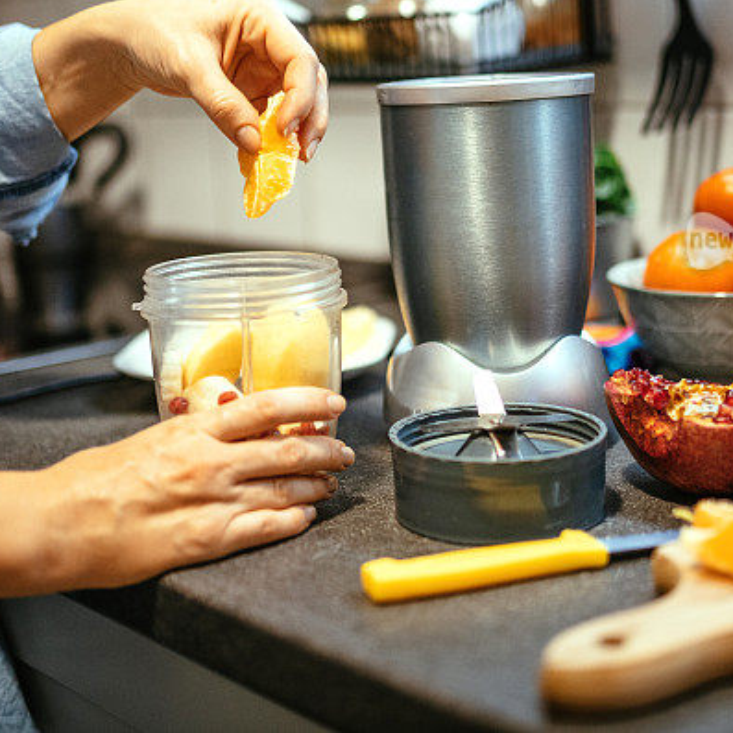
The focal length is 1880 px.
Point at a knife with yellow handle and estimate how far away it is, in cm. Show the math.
Pixel: (499, 564)
Edges: (362, 582), (676, 534)
Size in pixels = sqrt((676 - 362)**2 + (582 - 534)**2) = 318 px
Actual size ~ 14.6 cm
Distance = focal length * actual size / size in pixels = 1880 * 14.6 / 318 = 86.3 cm
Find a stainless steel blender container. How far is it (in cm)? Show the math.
Pixel: (492, 237)
Edges: (488, 78), (506, 399)
Size in pixels = sqrt((506 - 488)**2 + (399 - 78)**2) = 322 px
Actual size ~ 17.4 cm
Distance = focal length * actual size / size in pixels = 1880 * 17.4 / 322 = 101.6 cm
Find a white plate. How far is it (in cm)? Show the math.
Pixel: (351, 357)
Edges: (111, 360), (396, 338)
Size in pixels = sqrt((396 - 111)**2 + (360 - 338)**2) = 286 px
Actual size ~ 18.8 cm
Distance = focal length * actual size / size in pixels = 1880 * 18.8 / 286 = 123.6 cm
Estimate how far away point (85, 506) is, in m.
0.880
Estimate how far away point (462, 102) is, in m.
0.999
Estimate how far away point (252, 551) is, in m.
0.926
